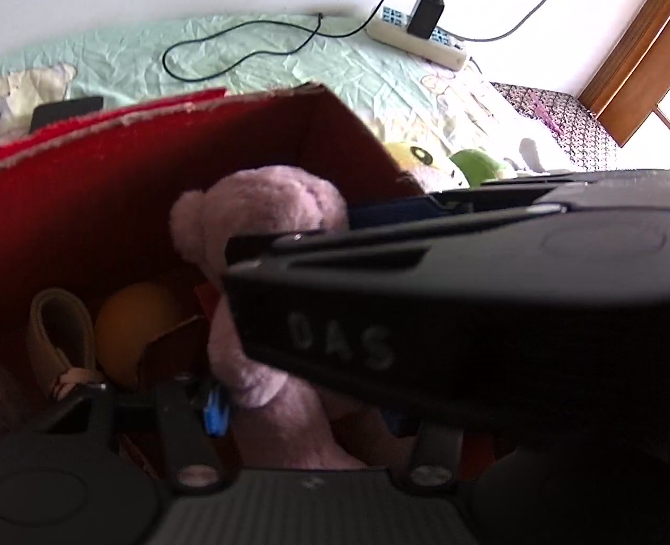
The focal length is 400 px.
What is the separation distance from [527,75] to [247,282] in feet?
3.83

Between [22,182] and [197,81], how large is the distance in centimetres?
28.7

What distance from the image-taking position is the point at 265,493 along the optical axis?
0.186ft

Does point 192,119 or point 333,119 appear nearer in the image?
point 192,119

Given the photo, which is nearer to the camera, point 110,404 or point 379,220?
point 110,404

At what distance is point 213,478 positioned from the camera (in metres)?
0.06

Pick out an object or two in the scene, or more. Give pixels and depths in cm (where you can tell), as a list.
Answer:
- orange ball [134,330]: 16.7 cm
- bear [262,229]

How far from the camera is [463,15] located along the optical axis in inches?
25.47

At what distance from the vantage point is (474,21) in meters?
0.67

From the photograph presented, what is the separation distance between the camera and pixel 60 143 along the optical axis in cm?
12.0

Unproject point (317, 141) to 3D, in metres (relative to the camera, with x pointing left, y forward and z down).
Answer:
(0.009, 0.194, -0.066)

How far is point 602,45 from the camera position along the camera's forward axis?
36.73 inches

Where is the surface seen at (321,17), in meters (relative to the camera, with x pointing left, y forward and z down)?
(0.017, 0.511, -0.385)

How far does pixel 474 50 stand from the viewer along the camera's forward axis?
2.484ft

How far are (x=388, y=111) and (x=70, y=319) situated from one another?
1.239 feet

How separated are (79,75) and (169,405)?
40.5cm

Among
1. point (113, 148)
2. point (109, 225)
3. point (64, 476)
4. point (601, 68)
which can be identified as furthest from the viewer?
point (601, 68)

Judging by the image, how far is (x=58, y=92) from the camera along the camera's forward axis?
11.63 inches
